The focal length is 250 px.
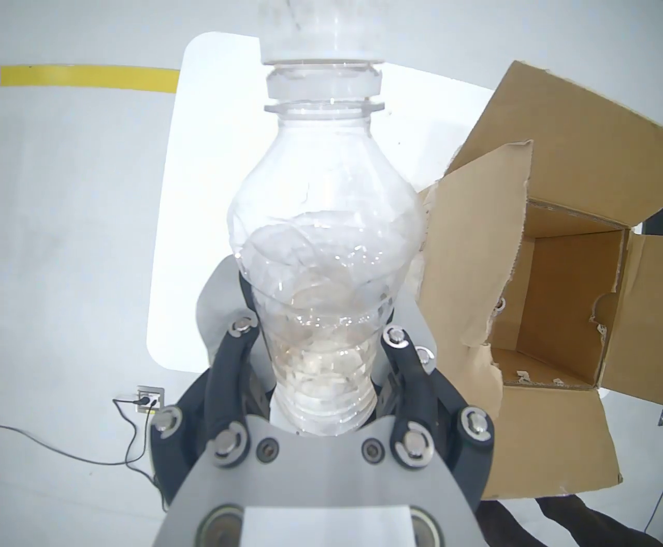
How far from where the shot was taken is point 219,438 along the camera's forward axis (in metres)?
0.056

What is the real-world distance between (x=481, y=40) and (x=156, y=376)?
6.749ft

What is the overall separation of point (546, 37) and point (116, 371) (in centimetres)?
252.3

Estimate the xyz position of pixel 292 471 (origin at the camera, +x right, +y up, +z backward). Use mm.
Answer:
(-7, -43, -53)

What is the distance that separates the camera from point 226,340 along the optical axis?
0.287 ft

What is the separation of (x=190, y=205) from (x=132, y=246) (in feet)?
2.513

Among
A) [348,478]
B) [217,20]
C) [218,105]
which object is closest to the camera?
[348,478]

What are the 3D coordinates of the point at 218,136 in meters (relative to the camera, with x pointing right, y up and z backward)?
(-0.175, 0.234, -0.408)

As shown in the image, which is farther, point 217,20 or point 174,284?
point 217,20

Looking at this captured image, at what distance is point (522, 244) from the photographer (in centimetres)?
46.0

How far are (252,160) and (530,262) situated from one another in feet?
1.800

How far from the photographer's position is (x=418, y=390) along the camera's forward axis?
72 millimetres

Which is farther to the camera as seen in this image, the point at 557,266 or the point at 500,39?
the point at 500,39

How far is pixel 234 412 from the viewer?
0.064 m

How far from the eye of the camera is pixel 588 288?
0.351 meters

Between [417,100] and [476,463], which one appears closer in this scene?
[476,463]

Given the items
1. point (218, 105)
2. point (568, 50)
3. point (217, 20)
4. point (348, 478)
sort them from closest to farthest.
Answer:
point (348, 478), point (218, 105), point (217, 20), point (568, 50)

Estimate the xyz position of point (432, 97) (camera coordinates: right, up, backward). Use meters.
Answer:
(0.200, 0.323, -0.433)

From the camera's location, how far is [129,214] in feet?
3.115

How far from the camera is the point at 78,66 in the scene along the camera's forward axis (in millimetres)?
889

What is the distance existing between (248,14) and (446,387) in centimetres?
144.9

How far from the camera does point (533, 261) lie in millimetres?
456

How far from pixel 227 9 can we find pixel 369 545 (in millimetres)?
1508
